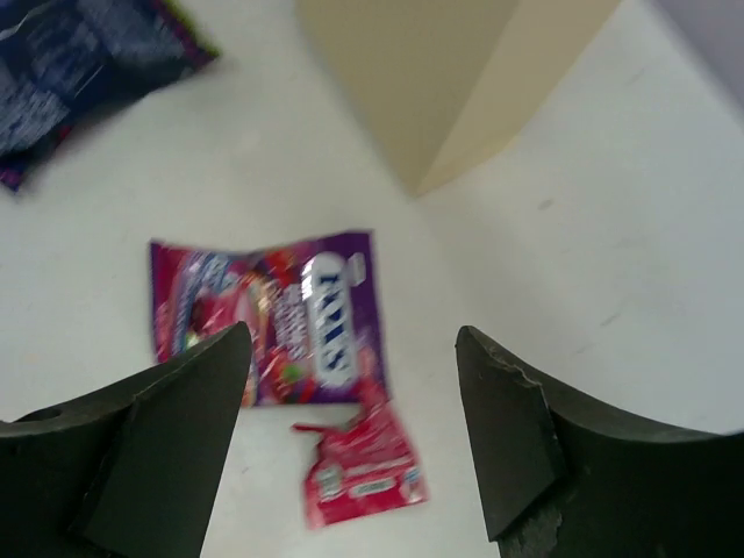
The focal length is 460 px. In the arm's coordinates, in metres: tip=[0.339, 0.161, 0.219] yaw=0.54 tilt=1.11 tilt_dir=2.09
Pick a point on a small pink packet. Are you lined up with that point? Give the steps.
Small pink packet: pixel (365, 473)
Going straight down, the gripper lands at: (352, 366)
Offset right in the picture ≈ 0.010 m
Offset up in the picture ≈ -0.076 m
Picture right, in the arm's axes = (cos(yaw), sin(yaw)) = (cos(0.54), sin(0.54)) = (0.858, 0.514)
Picture up, in the arm's axes = (-sin(yaw), cos(yaw)) = (-0.514, 0.858)
Move = offset right × picture right + offset up × picture up = 0.010 × (0.858, 0.514) + (-0.076) × (-0.514, 0.858) = (0.048, -0.060) m
Target = tip + move = (0.339, 0.161) + (0.048, -0.060) = (0.387, 0.101) m
Distance to move = √(0.048² + (-0.060)²) = 0.077 m
Lined up (within 0.02 m)? 0.077 ≥ 0.02, so no
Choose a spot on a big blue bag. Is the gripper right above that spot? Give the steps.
Big blue bag: pixel (76, 57)
Going straight down, the gripper lands at: (352, 366)
Offset right in the picture ≈ -0.207 m
Offset up in the picture ≈ 0.217 m
Picture right, in the arm's axes = (cos(yaw), sin(yaw)) = (cos(0.54), sin(0.54)) = (0.858, 0.514)
Picture up, in the arm's axes = (-sin(yaw), cos(yaw)) = (-0.514, 0.858)
Move = offset right × picture right + offset up × picture up = -0.207 × (0.858, 0.514) + 0.217 × (-0.514, 0.858) = (-0.289, 0.080) m
Target = tip + move = (0.339, 0.161) + (-0.289, 0.080) = (0.050, 0.241) m
Distance to move = √((-0.289)² + 0.080²) = 0.300 m
Lined up (within 0.02 m)? 0.300 ≥ 0.02, so no
